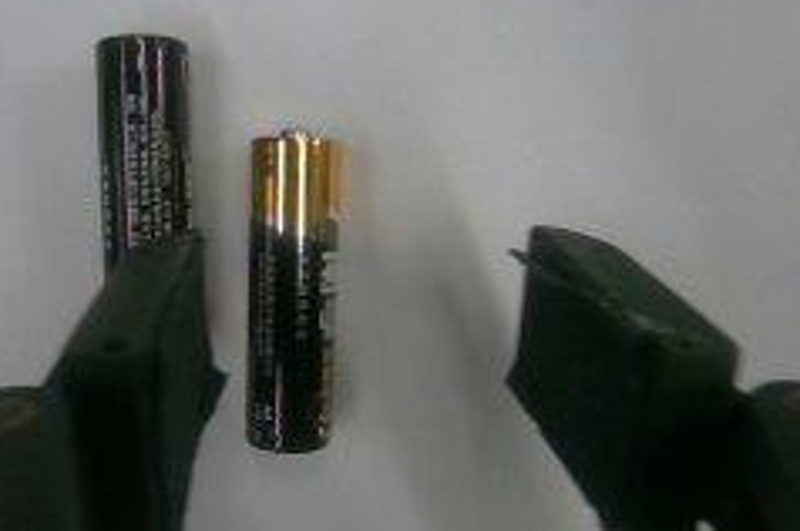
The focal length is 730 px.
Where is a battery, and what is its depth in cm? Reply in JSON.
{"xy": [294, 159], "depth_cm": 10.9}
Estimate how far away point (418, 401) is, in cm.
12.5
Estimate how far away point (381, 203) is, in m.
0.121
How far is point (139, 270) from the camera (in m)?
0.089
